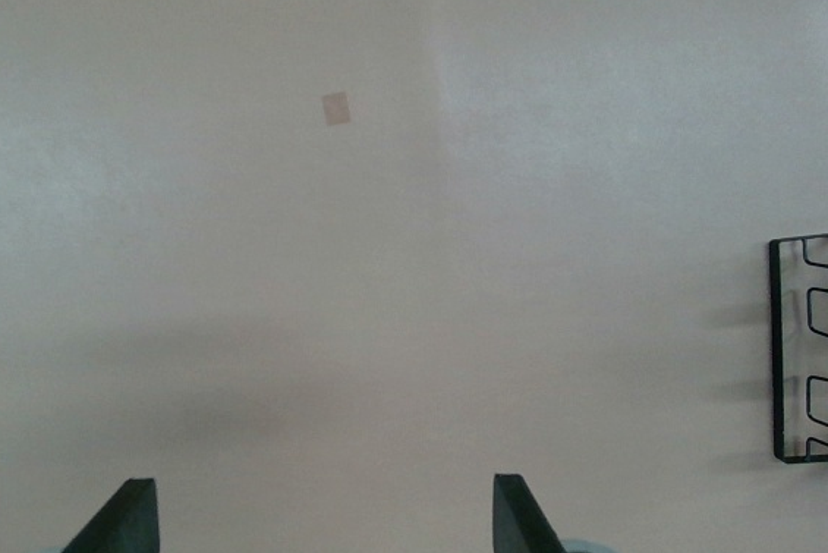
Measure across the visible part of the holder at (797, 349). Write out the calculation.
Actual size ~ 22.9 cm
Opposite edges: (797, 238), (797, 462)
Size in pixels = 462 - 238 = 224 px
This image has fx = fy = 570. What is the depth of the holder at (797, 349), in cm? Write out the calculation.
Depth = focal length * actual size / size in pixels = 570 * 22.9 / 224 = 58.3 cm
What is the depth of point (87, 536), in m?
0.120
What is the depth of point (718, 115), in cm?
54.3
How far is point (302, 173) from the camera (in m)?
0.560
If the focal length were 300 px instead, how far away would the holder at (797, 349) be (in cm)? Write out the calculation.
Depth = focal length * actual size / size in pixels = 300 * 22.9 / 224 = 30.7 cm
